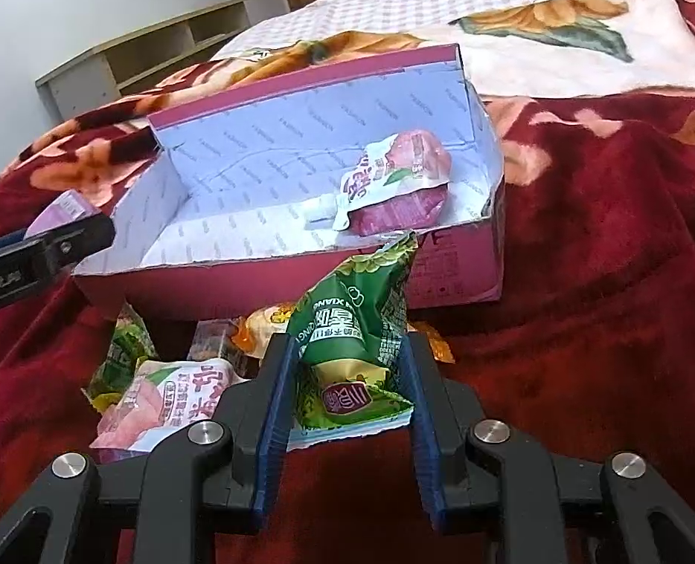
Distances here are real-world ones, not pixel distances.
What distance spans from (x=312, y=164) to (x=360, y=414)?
29.4 cm

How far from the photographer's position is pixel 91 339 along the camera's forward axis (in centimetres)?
29.9

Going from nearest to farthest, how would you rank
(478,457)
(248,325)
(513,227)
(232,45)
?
(478,457) → (248,325) → (513,227) → (232,45)

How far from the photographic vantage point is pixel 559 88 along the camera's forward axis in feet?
1.36

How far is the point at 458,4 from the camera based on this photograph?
0.78 m

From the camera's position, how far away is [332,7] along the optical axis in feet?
3.23

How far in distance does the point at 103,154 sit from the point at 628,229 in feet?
1.84

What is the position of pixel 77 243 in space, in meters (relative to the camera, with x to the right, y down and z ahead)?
(-0.126, -0.015, 0.187)

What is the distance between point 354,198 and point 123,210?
19.3 cm

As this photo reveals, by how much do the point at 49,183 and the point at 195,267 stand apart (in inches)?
14.63

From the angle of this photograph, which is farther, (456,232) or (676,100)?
(676,100)

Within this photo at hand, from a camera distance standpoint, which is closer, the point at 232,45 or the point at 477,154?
the point at 477,154

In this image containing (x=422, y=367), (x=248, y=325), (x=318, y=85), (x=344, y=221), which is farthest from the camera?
(x=318, y=85)

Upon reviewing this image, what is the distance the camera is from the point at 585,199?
0.23m

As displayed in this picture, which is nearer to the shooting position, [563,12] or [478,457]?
[478,457]

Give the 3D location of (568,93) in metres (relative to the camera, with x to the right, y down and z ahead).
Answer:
(0.228, -0.188, 0.400)

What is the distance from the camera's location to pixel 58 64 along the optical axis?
1.40 metres

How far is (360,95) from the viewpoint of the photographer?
31.6 centimetres

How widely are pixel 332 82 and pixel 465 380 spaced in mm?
232

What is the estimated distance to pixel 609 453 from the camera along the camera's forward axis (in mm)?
127

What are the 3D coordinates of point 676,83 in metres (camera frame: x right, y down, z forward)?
(0.347, -0.196, 0.354)

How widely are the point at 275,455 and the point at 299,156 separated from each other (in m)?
0.32

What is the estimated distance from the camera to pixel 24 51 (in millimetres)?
1241
